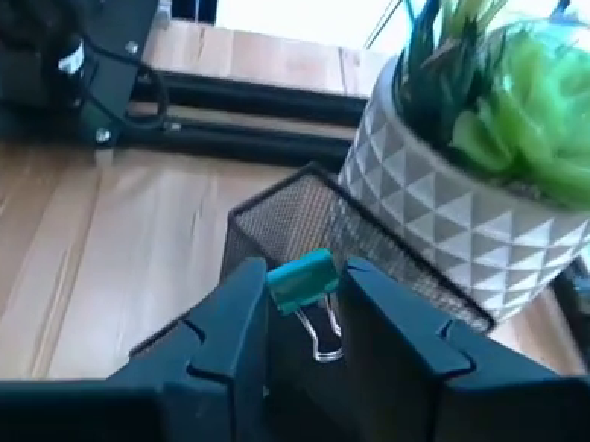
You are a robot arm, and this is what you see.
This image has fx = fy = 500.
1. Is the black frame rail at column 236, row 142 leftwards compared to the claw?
yes
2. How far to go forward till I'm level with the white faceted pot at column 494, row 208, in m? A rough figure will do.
About 0.09 meters, forward only.
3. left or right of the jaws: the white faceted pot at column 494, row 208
I'm going with right.
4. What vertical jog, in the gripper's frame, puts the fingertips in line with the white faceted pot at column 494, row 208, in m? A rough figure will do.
Move 0.02 meters down.
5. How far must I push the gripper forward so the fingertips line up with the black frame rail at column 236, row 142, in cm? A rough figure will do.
Roughly 25 centimeters ahead of the tips.
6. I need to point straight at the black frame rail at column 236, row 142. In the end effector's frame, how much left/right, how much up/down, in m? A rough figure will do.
It's 0.03 meters left and 0.03 meters down.
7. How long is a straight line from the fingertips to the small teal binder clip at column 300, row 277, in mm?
That's about 3 millimeters.
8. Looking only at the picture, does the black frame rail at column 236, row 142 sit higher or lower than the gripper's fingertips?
The black frame rail at column 236, row 142 is higher in the picture.
